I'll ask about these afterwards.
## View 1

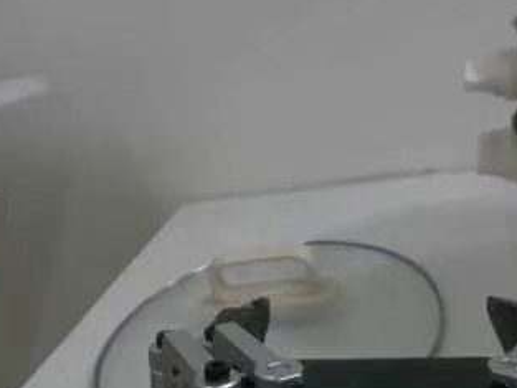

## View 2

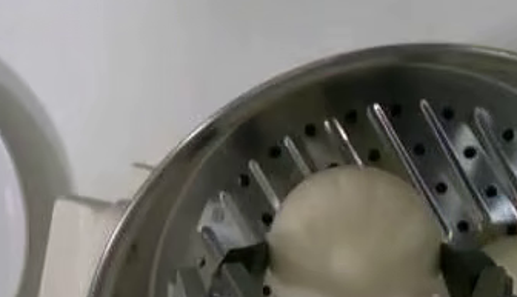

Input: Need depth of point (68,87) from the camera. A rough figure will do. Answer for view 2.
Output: Roughly 442 mm from the viewpoint.
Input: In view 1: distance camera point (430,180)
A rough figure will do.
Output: Close to 694 mm.
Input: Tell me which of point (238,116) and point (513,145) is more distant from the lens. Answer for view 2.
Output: Point (513,145) is farther.
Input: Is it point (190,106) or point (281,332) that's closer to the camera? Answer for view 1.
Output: Pretty sure it's point (281,332).
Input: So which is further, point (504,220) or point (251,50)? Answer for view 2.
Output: Point (251,50) is further away.
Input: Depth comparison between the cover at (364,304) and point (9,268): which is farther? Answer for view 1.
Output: I'd go with point (9,268).
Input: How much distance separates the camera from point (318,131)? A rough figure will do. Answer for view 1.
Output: The camera is 737 mm from point (318,131).
